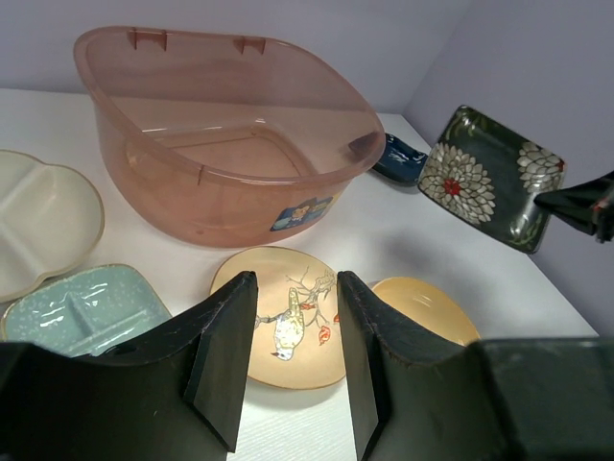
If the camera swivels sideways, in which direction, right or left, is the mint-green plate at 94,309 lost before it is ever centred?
right
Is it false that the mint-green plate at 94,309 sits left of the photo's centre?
no
